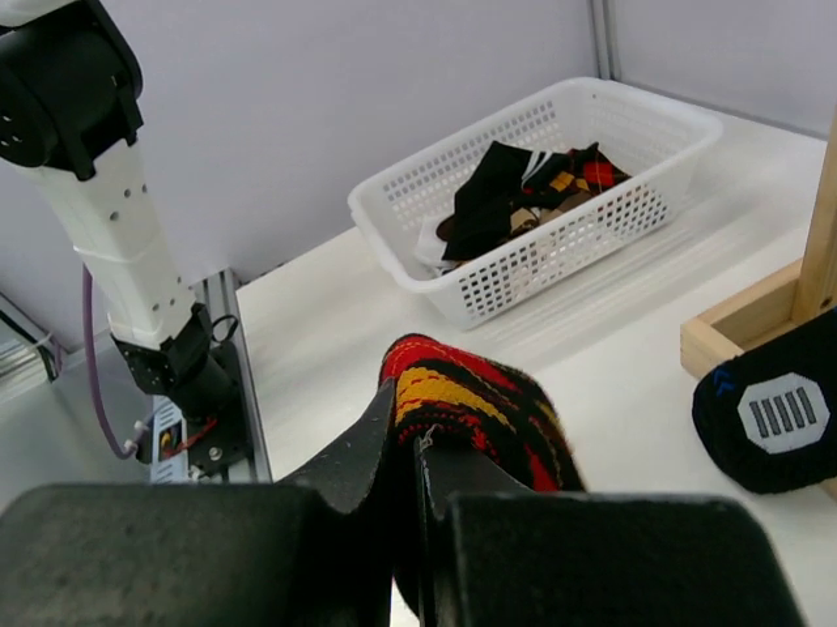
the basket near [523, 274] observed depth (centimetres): 51
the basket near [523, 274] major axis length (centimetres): 35
